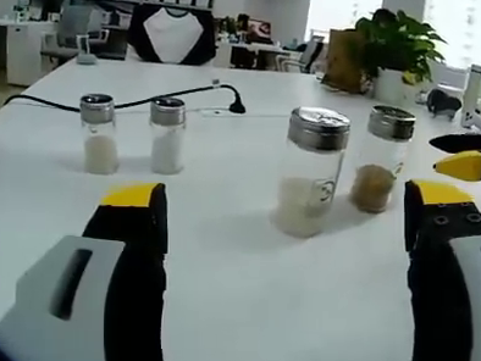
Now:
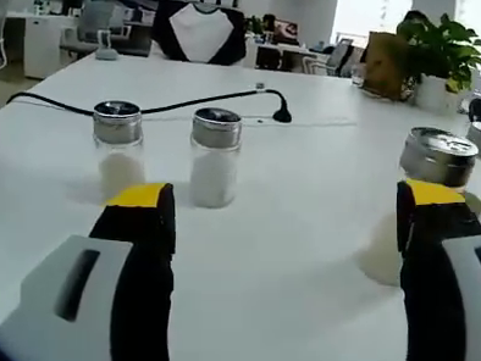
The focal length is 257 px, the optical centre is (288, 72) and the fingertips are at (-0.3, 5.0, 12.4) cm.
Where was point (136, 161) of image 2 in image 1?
[111, 139]
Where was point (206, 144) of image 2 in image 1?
[159, 123]
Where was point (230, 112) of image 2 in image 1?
[177, 100]
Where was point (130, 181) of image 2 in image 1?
[106, 158]
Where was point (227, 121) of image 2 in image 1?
[175, 106]
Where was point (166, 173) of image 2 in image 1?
[134, 152]
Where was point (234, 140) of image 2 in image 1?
[180, 119]
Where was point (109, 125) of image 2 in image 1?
[91, 109]
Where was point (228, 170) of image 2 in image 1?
[177, 143]
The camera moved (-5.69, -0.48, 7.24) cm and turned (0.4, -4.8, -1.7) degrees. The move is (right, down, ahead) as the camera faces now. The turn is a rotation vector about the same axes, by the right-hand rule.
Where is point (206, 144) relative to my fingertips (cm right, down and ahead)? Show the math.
Same point in image 1: (159, 123)
Lens distortion: significant, but it mostly cancels in the depth
With the camera's turn undone = (159, 123) rotated by (-0.4, 4.8, 1.7) degrees = (183, 120)
Shift in y = 120 - 144 = -24 px
Pixels from centre = 120 - 72 = 48 px
Depth = (focal length × move down - pixels from centre × move ahead) / shift = (257 × (-0.48) - 48 × 7.24) / (-24) = (-123.36 - 347.52) / (-24) = -470.88 / (-24) = 19.6 cm
Right of the camera ≈ -6.6 cm
Down from the camera ≈ 5.8 cm
From the fingertips = (right, down, depth) - fingertips = (-6.6, 5.8, 19.6) - (-0.3, 5.0, 12.4) = (-6.3, 0.8, 7.2) cm
If I closed now, would that point be between the fingertips? no
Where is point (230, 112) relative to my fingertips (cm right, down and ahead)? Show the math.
Same point in image 1: (177, 100)
Lens distortion: too large to triangulate
Estimated depth ≈ 23.0 cm
Right of the camera ≈ -5.4 cm
Down from the camera ≈ 3.7 cm
From the fingertips = (right, down, depth) - fingertips = (-5.4, 3.7, 23.0) - (-0.3, 5.0, 12.4) = (-5.1, -1.3, 10.6) cm
If I closed now, would that point be between the fingertips? no
